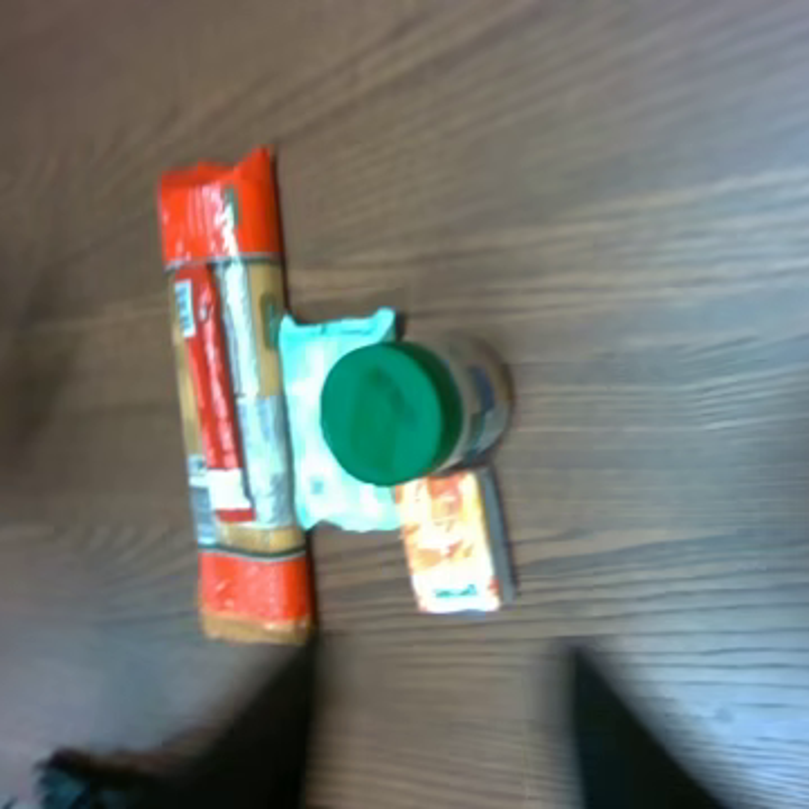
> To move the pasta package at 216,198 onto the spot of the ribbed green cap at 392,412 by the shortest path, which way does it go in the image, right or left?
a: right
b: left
a
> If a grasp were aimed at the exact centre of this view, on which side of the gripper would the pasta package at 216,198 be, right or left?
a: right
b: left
b
